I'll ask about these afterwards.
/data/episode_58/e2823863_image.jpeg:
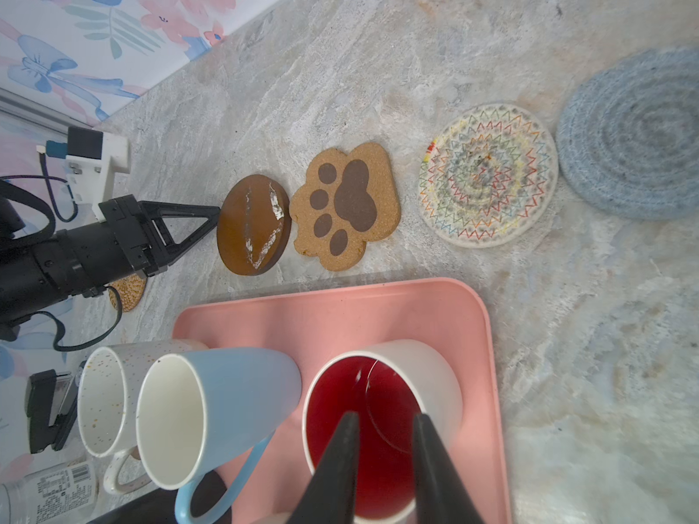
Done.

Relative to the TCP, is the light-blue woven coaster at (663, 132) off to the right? yes
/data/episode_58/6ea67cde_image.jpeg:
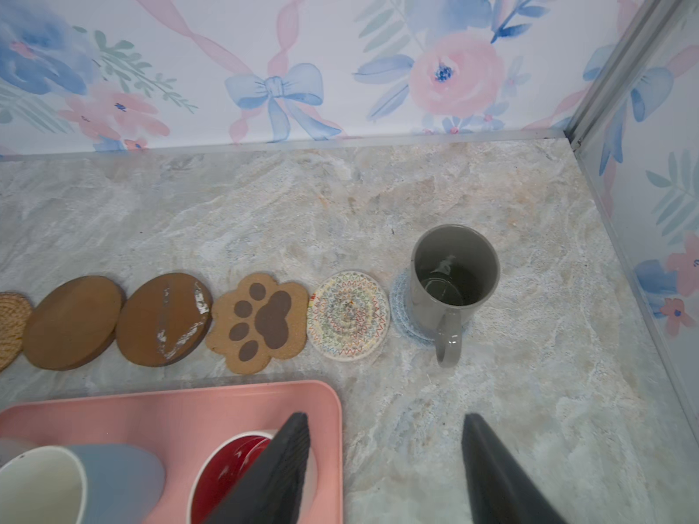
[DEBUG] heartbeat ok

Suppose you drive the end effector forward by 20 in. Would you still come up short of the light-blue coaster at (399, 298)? no
